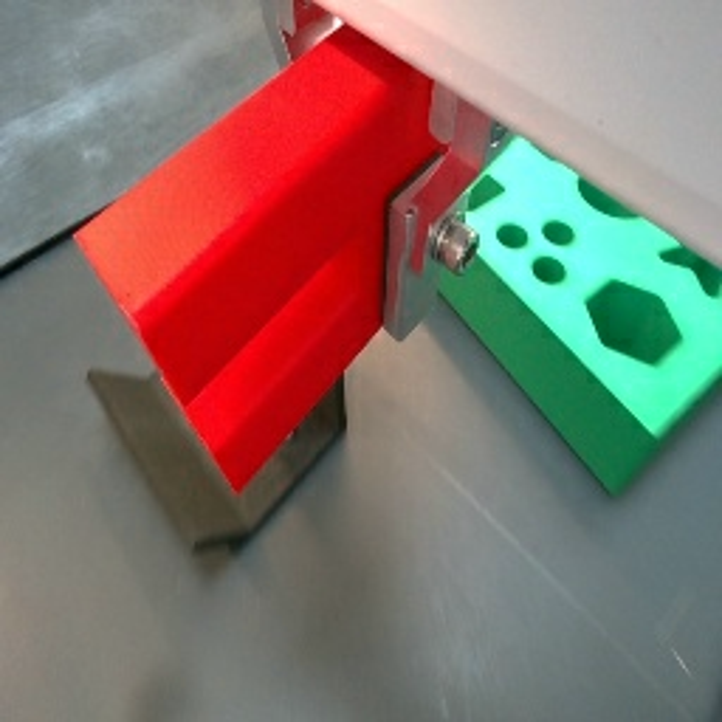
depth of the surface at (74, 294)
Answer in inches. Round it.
I'd say 14 in.

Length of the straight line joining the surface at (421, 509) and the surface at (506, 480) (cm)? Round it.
They're about 5 cm apart.

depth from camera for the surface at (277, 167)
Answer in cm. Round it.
The depth is 10 cm.

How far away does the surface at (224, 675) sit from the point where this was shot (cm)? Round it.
Roughly 22 cm.

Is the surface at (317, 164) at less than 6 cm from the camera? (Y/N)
N

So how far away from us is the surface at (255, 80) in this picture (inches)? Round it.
Maybe 19 in.

